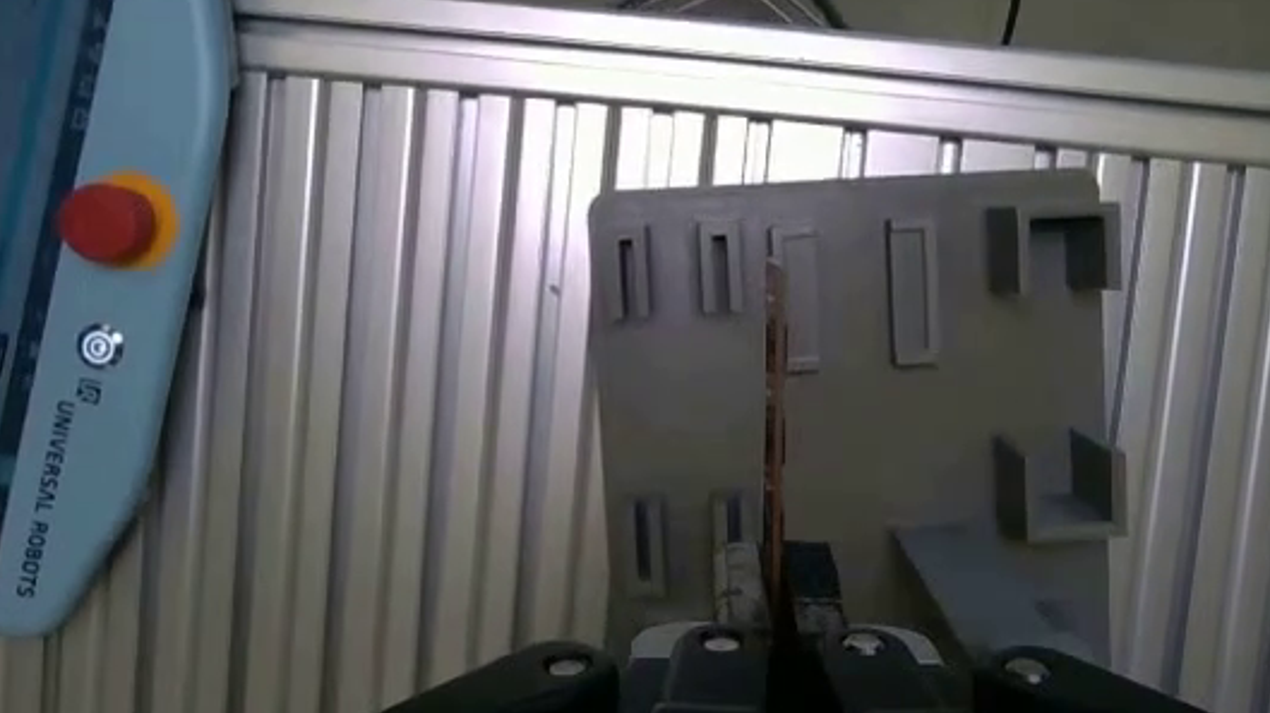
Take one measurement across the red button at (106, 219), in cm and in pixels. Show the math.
Physical span: about 2.8 cm
Edge pixels: (106, 186), (106, 262)
Span in the image = 262 - 186 = 76 px
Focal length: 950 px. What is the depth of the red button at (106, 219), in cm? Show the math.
Distance = focal length * physical span / span in the image = 950 * 2.8 / 76 = 35.0 cm
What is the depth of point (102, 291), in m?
0.356
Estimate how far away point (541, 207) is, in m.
0.389
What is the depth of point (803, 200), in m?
0.381
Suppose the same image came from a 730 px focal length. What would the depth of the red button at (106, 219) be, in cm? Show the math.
Distance = focal length * physical span / span in the image = 730 * 2.8 / 76 = 26.9 cm
